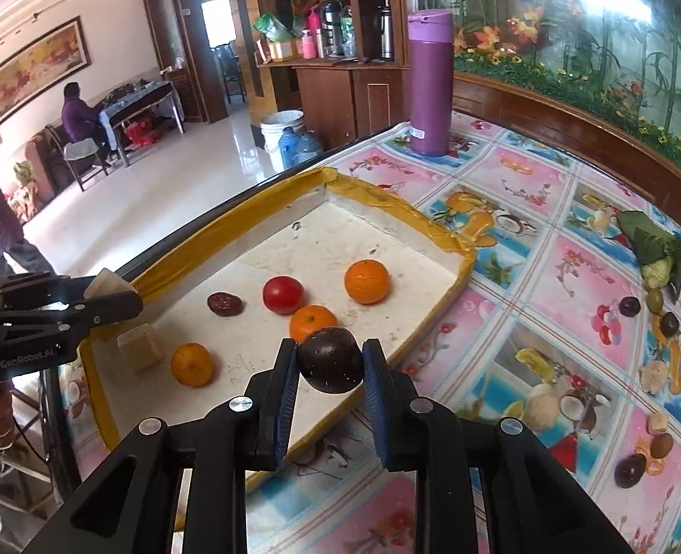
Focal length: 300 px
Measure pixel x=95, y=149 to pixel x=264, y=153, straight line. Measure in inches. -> 82.5 inches
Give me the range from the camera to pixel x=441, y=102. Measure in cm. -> 35.2 centimetres
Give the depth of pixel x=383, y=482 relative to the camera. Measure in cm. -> 15.1 centimetres
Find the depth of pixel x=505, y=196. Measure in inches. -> 13.0 inches
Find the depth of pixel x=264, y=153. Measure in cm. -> 224.5 centimetres
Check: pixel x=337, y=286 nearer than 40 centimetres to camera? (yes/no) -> Yes
